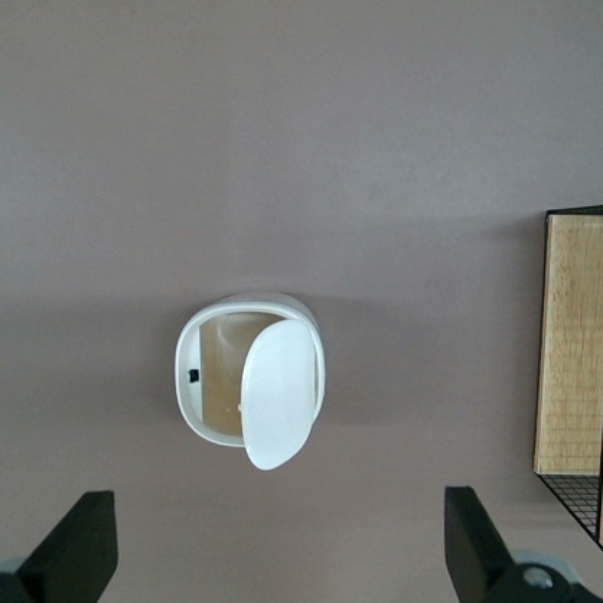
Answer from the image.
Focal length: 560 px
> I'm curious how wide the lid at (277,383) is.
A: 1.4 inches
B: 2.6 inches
B
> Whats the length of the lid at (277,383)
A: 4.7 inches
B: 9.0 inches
A
